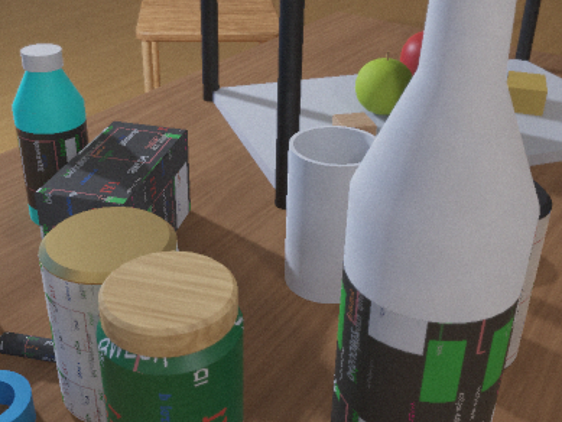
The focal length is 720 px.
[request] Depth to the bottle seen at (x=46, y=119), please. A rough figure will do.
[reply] ~56 centimeters
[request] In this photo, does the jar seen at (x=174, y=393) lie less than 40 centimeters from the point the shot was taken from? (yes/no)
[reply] Yes
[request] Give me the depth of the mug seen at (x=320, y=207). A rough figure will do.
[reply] ~49 centimeters
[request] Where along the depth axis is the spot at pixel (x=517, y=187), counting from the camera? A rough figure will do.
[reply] ~26 centimeters
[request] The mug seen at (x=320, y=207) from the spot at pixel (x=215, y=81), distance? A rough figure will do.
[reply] ~40 centimeters
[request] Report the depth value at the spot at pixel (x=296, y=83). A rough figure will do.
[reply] ~59 centimeters
